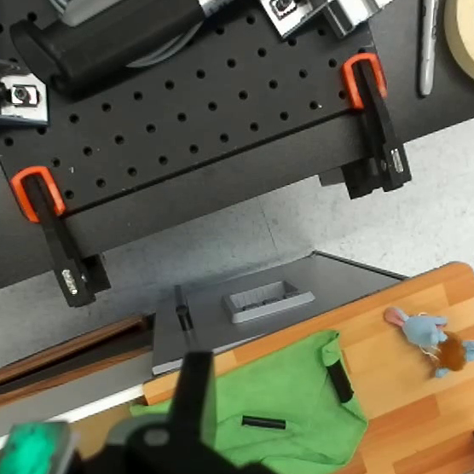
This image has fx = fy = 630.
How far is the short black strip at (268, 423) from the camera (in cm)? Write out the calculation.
Physical size ≈ 4.8 cm
Edge pixels: (242, 420), (285, 425)
Size in the image = √((285 − 242)² + (425 − 420)²) = 43 px
Depth = focal length × physical size / size in the image = 630 × 4.8 / 43 = 70.3 cm
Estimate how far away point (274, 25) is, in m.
0.497
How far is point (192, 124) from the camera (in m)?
0.511
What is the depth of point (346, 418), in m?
0.680
